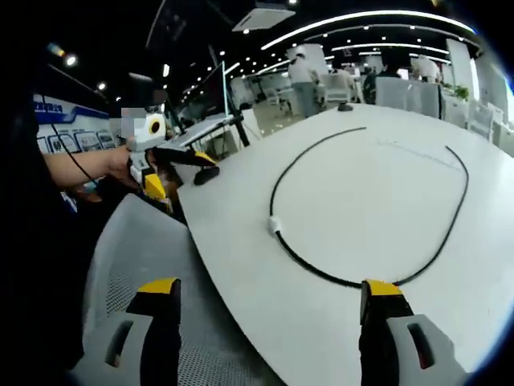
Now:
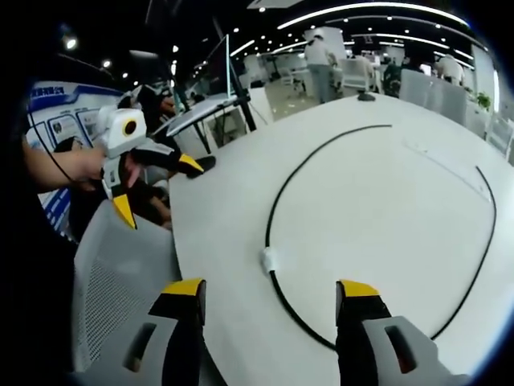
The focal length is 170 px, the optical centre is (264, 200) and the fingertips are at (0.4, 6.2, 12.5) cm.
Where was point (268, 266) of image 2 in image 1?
[274, 227]
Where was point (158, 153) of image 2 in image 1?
[176, 150]
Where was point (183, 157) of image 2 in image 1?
[198, 153]
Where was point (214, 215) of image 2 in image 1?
[223, 209]
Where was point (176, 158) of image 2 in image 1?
[192, 154]
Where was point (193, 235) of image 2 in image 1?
[205, 224]
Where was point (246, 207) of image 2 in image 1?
[249, 199]
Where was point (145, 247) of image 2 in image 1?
[164, 235]
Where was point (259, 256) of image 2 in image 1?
[265, 224]
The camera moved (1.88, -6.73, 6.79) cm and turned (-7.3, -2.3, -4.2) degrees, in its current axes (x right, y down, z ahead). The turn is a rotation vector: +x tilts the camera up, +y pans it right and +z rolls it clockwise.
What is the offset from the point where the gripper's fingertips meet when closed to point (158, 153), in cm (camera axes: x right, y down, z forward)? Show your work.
Match in image 1: (176, 150)
Lens distortion: too large to triangulate
Depth ≈ 23.7 cm
Right of the camera ≈ -17.8 cm
Down from the camera ≈ -7.8 cm
From the fingertips = (right, down, depth) - fingertips = (-17.8, -7.8, 23.7) - (0.4, 6.2, 12.5) = (-18.2, -14.0, 11.2) cm
Between the fingers? no
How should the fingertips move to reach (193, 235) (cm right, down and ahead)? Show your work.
Match in image 1: (205, 224)
Lens distortion: small
Without the rotation = (205, 224) rotated by (7.3, 2.3, 4.2) degrees = (212, 198)
Shift in y = 198 - 235 = -37 px
Pixels from centre = 198 - 200 = -2 px
Depth = (focal length * move down - pixels from centre * move ahead) / shift = (170 * (-6.73) - (-2) * 6.79) / (-37) = (-1144.1 - (-13.58)) / (-37) = -1130.52 / (-37) = 30.6 cm
Right of the camera ≈ -13.9 cm
Down from the camera ≈ 6.8 cm
From the fingertips = (right, down, depth) - fingertips = (-13.9, 6.8, 30.6) - (0.4, 6.2, 12.5) = (-14.3, 0.6, 18.1) cm
Between the fingers? no
